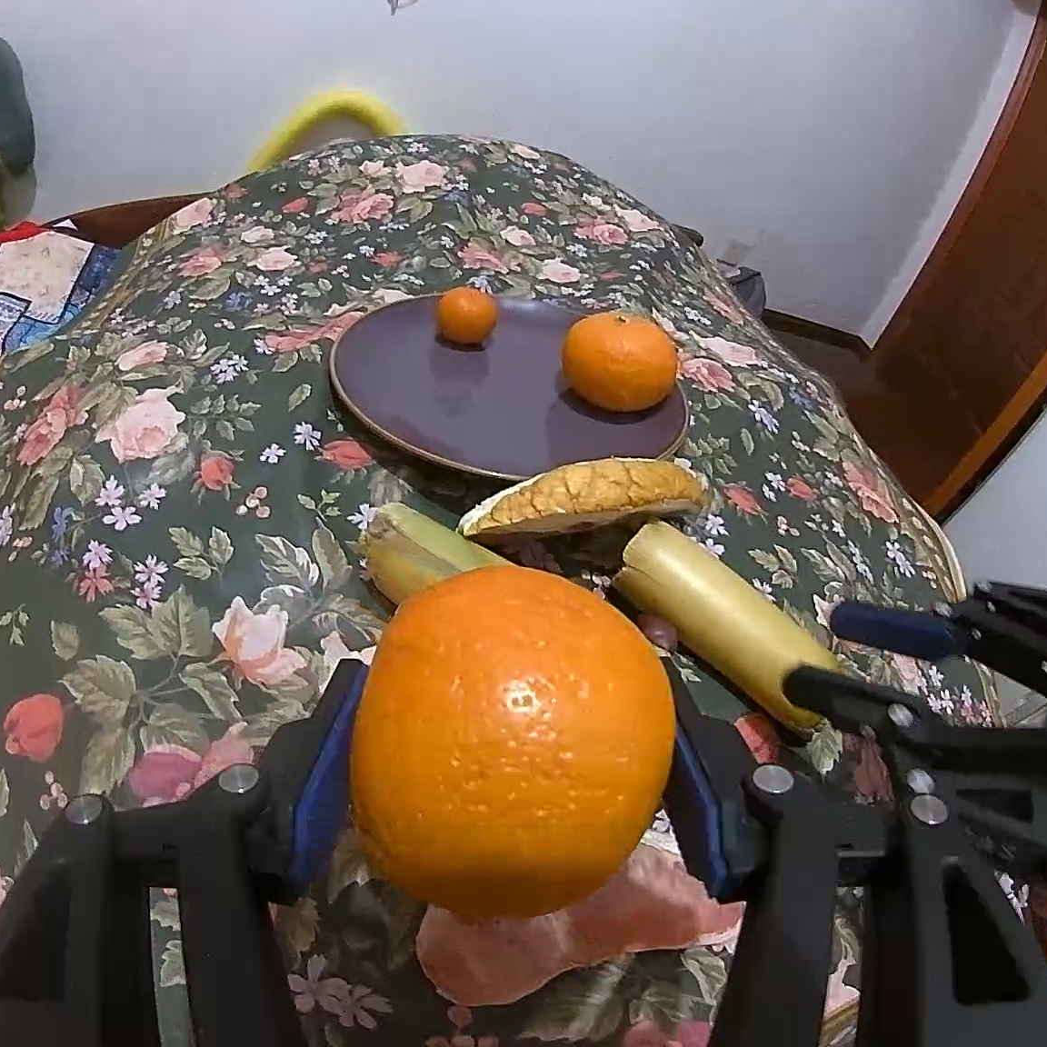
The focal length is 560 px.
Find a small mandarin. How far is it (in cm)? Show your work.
Position in the image: (467, 315)
Opposite edges: (435, 318), (497, 318)
Size in the image = 497 - 435 = 62 px
Real size: about 3.6 cm
Distance from the camera = focal length * real size / size in the image = 560 * 3.6 / 62 = 32.5 cm
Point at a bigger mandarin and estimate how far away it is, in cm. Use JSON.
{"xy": [619, 363], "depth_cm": 27.0}
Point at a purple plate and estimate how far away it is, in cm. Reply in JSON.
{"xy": [499, 415], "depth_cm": 27.8}
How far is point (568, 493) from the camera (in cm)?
19.4
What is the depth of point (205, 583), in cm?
18.1
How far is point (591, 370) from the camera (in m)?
0.275
